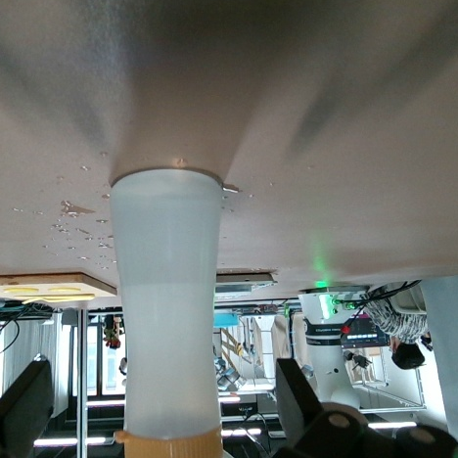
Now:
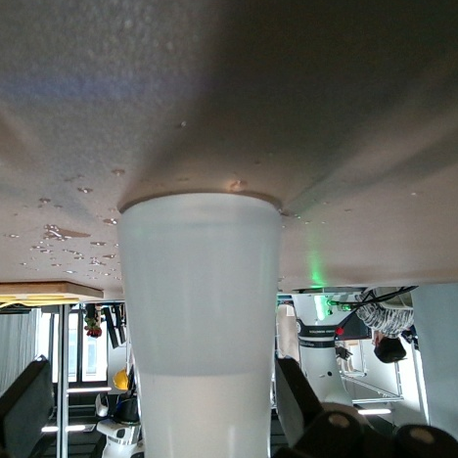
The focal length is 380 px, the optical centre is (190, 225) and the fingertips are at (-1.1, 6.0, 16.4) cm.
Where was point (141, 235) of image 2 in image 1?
[123, 212]
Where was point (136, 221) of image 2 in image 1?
[119, 198]
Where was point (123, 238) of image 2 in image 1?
[113, 215]
